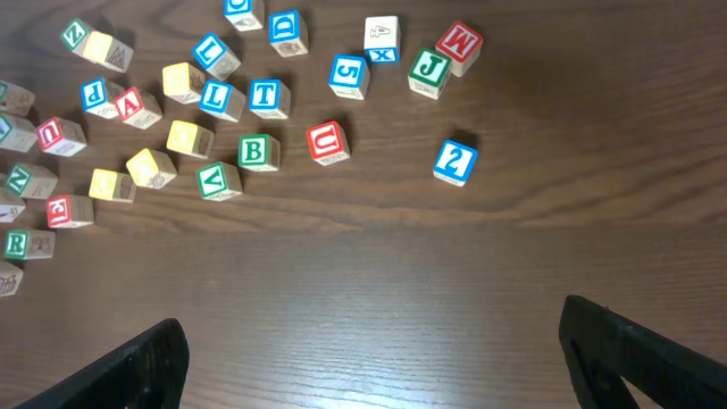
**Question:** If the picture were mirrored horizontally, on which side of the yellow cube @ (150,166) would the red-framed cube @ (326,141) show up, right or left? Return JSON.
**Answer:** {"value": "left"}

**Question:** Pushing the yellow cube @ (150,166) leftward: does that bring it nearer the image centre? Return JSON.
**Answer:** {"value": "no"}

